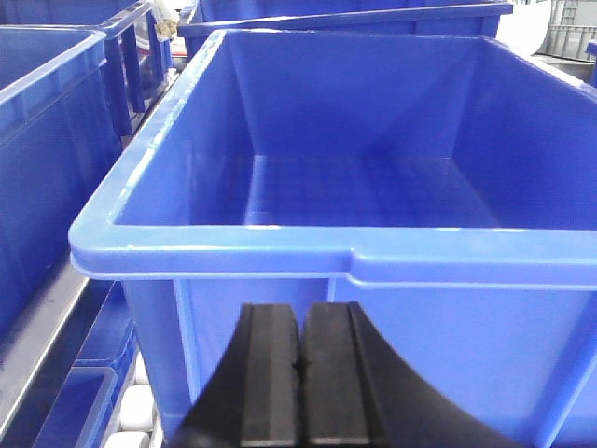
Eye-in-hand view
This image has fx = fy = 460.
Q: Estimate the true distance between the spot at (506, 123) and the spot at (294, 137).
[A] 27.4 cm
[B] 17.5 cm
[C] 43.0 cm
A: [A]
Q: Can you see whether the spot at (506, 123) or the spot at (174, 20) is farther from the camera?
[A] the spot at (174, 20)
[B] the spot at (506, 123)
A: [A]
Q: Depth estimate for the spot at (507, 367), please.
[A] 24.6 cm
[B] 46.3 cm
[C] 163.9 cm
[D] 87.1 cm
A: [A]
